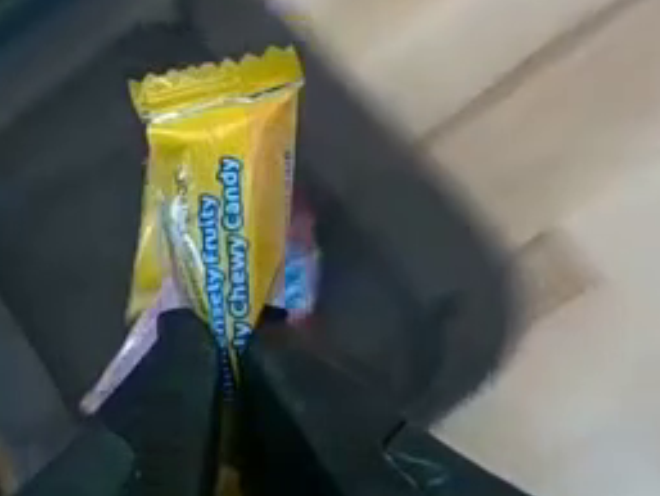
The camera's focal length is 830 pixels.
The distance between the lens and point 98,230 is 0.298 m.
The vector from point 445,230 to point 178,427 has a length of 0.226 m.
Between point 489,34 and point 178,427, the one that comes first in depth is point 178,427.
